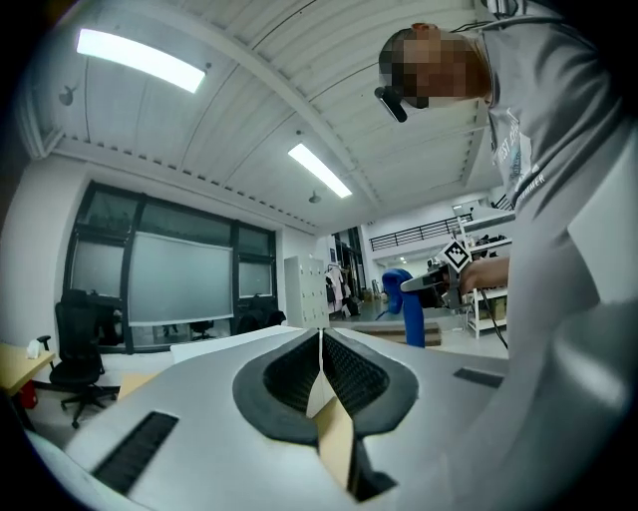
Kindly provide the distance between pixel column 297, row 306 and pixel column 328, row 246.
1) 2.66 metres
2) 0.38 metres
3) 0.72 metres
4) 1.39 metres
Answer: 1
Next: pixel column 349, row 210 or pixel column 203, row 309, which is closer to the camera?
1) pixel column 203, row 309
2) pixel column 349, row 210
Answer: 1
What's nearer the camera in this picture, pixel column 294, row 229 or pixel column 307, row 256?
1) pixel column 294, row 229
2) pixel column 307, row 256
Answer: 2
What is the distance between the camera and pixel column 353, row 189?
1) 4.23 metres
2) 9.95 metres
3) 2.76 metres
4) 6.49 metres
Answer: 3
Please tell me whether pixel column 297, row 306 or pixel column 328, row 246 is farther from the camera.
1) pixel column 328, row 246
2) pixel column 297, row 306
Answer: 1
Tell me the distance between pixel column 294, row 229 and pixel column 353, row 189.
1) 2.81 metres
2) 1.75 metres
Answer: 2
